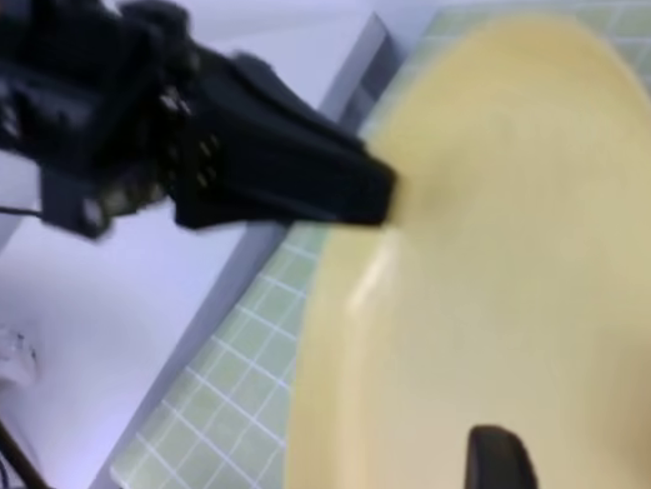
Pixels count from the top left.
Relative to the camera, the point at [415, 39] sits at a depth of 944 millimeters.
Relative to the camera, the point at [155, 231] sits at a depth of 1007 millimeters.
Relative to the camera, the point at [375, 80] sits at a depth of 972 millimeters.
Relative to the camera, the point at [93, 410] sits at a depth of 879 millimeters.
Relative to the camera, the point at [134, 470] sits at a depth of 787 millimeters.
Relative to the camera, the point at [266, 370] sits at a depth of 747 millimeters.
